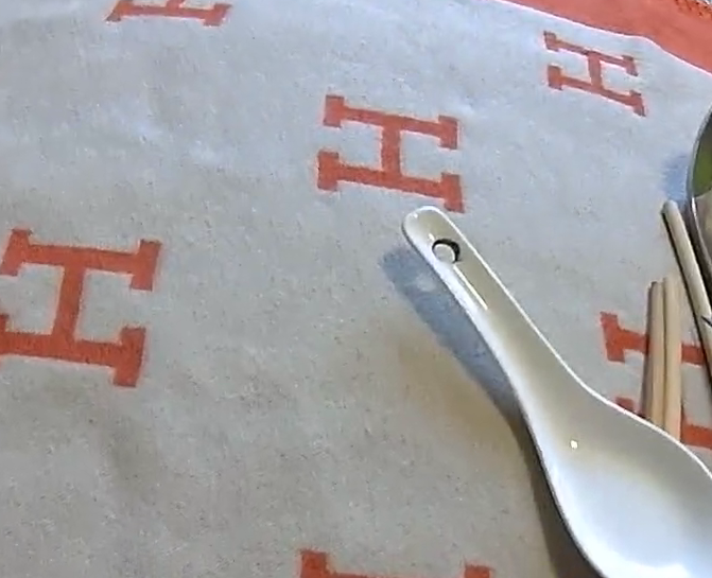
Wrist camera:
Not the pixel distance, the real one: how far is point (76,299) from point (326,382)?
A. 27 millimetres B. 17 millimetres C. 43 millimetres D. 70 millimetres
D
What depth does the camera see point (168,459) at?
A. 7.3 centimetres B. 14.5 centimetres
B
